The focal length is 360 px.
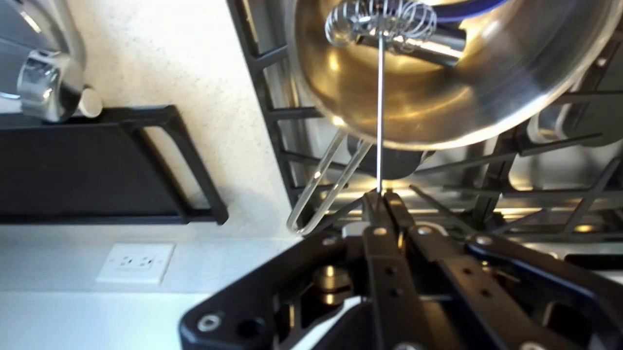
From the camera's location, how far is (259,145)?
0.473m

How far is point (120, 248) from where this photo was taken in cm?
64.2

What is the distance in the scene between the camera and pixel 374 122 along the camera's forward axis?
10.23 inches

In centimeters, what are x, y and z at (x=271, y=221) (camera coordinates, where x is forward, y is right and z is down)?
(60.5, -7.2, 7.7)

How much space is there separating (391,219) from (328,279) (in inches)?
1.42

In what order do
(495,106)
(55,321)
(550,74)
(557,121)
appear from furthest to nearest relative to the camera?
(55,321)
(557,121)
(495,106)
(550,74)

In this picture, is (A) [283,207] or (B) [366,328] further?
(A) [283,207]

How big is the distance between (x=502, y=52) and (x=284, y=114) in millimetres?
217

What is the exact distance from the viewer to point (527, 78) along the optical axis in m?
0.239

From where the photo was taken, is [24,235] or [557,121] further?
[24,235]

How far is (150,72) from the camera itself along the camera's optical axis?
0.400m

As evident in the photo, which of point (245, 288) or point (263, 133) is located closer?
point (245, 288)

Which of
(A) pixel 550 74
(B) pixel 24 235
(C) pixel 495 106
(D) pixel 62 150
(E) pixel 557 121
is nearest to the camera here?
(A) pixel 550 74

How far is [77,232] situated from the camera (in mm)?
638

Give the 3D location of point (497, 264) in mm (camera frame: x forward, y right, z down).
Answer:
(112, 57, 28)

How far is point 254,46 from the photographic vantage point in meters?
0.330

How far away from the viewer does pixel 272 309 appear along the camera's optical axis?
0.092m

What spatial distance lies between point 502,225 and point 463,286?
0.492 metres

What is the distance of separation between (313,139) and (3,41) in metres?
0.324

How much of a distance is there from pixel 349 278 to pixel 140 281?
580mm

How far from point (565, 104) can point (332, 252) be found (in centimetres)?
40.3

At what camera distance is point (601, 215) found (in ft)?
1.632

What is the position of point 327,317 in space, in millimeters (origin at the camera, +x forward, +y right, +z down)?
(118, 5, 47)
